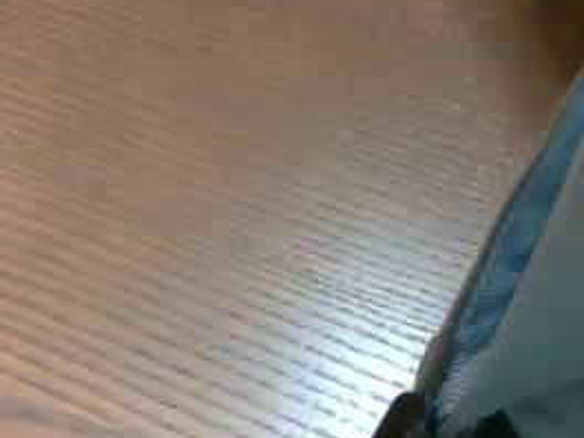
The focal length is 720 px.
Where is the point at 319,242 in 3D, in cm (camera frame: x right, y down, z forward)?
(1.0, 0.8, 24.3)

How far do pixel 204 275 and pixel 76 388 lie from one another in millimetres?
63

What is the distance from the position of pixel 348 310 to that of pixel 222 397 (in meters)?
0.05

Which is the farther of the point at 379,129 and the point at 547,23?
the point at 379,129

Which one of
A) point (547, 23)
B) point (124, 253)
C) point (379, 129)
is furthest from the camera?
point (124, 253)

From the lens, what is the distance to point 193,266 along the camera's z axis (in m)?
0.26

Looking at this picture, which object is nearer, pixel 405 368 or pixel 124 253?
pixel 405 368

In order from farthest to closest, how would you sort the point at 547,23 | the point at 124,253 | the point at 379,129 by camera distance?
the point at 124,253 → the point at 379,129 → the point at 547,23

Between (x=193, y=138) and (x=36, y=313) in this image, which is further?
(x=36, y=313)

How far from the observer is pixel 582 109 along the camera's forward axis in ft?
0.68

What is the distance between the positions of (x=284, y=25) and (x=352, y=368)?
11.6cm

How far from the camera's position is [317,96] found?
0.24 meters

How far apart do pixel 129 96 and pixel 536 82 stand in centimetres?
13.5

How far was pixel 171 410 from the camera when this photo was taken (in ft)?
0.88

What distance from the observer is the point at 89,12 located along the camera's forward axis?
25.6cm

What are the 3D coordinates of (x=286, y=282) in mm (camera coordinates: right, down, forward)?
(-1, 21, 248)

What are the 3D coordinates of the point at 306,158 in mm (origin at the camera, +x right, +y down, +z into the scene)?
(6, -20, 240)

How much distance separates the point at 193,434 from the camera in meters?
0.27

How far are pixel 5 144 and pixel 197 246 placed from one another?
0.08 m

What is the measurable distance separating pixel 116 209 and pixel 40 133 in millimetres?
37

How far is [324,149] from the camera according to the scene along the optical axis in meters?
0.24

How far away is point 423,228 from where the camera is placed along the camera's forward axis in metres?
0.23

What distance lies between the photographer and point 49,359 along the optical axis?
0.28 m
